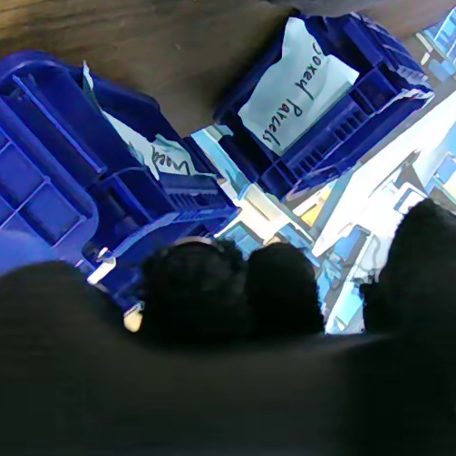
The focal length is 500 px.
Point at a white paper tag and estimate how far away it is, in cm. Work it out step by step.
Pixel: (309, 78)
Edges: (249, 129), (322, 51)
Size in pixels = sqrt((322 - 249)^2 + (129 - 51)^2) = 107 px
Real size: about 12.1 cm
Depth = focal length * real size / size in pixels = 500 * 12.1 / 107 = 56.5 cm
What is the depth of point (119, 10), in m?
0.351
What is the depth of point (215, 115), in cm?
60.7
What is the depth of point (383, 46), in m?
0.536
